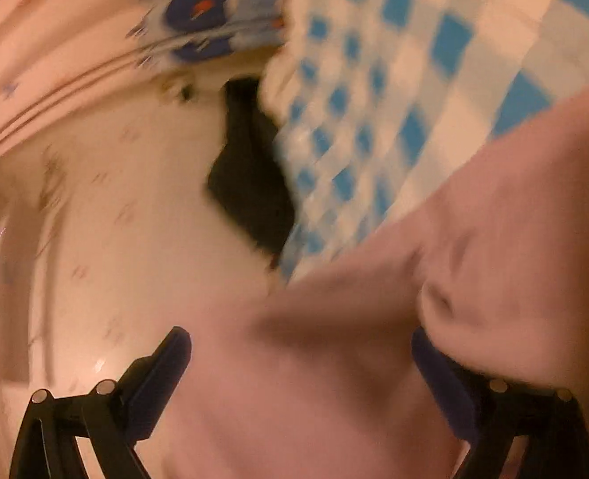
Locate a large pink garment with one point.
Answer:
[456,311]

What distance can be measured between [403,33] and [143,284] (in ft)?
3.490

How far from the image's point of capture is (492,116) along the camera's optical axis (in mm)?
134

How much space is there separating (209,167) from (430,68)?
1034 millimetres

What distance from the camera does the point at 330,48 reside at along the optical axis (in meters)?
0.394

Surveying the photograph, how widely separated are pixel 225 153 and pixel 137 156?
642 millimetres

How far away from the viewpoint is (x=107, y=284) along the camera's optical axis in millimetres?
921

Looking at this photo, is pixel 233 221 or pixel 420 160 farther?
pixel 233 221

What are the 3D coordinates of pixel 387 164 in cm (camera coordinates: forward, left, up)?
(32.3, -11.7, 9.5)

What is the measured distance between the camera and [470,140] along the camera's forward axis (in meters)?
0.164

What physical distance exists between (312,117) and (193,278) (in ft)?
2.235

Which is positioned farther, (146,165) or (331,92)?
(146,165)

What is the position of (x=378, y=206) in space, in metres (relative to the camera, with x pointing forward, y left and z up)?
(0.367, -0.118, 0.047)

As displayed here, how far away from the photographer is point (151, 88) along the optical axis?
0.881 m

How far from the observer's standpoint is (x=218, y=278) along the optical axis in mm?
916

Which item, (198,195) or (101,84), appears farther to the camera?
(198,195)

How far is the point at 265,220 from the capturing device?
81.7 cm

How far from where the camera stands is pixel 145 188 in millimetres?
1085
